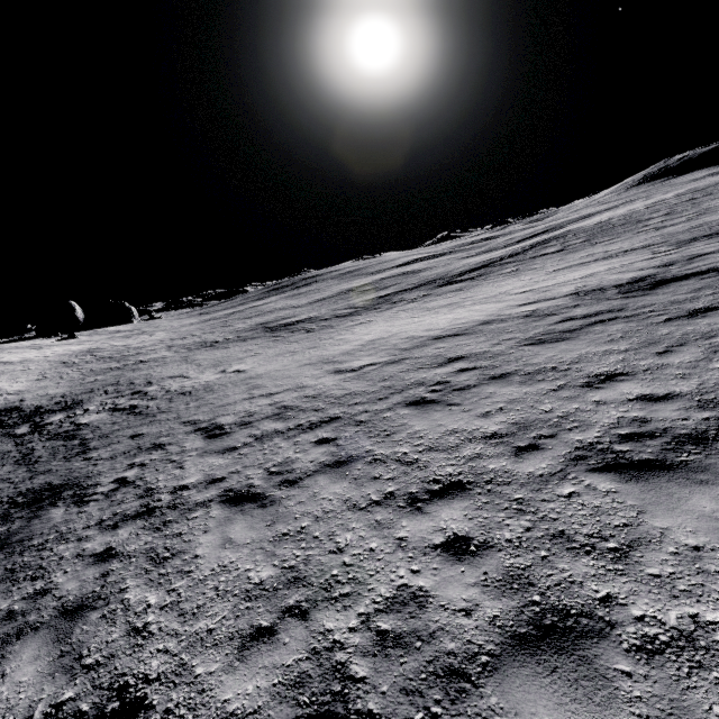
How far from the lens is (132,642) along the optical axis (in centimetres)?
409

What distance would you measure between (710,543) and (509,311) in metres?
11.8

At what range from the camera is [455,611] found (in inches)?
130

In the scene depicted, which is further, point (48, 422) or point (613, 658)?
point (48, 422)

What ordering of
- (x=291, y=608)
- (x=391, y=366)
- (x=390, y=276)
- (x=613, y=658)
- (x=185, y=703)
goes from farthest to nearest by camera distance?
1. (x=390, y=276)
2. (x=391, y=366)
3. (x=291, y=608)
4. (x=185, y=703)
5. (x=613, y=658)

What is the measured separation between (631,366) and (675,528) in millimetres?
4266

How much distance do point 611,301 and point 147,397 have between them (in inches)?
768

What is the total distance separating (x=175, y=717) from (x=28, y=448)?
15.9 m

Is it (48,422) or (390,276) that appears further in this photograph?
(390,276)

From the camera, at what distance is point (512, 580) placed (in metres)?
3.44

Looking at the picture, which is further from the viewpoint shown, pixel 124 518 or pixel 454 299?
pixel 454 299

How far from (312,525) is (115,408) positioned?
1588 cm

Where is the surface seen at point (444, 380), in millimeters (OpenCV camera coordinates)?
(2122, 520, 8992)

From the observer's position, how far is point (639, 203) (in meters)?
34.5

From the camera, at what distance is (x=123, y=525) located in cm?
673

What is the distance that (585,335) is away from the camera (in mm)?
9219

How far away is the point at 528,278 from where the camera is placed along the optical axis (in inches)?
780

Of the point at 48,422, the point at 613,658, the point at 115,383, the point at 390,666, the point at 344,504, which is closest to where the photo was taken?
the point at 613,658

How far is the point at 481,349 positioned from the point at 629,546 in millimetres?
7437

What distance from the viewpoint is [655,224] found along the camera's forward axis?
20922 mm

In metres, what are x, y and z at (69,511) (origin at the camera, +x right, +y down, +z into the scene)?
(-6.51, 3.41, 8.06)

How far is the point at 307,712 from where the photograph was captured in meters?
2.88

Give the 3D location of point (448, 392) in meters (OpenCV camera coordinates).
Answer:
(2.03, 0.75, 8.18)
